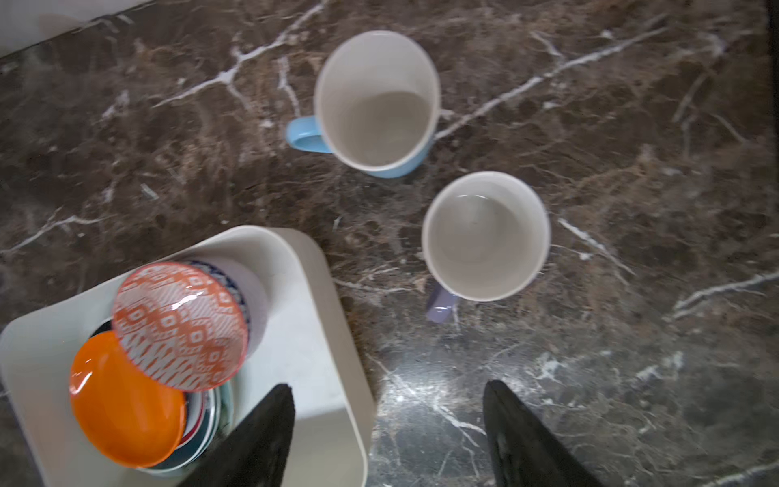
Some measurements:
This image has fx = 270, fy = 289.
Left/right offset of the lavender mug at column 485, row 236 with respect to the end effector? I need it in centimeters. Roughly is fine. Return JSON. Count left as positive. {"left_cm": -10}
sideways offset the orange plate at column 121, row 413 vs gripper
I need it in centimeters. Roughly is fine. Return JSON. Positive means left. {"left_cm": 31}
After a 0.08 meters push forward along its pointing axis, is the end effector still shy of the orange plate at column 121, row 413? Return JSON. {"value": true}
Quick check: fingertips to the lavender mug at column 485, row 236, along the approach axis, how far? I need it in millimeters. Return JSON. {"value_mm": 187}
